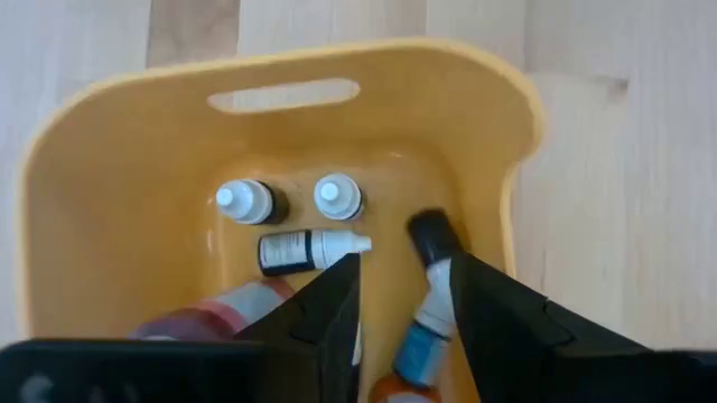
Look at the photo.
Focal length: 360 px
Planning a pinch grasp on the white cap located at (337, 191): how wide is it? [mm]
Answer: approx. 18 millimetres
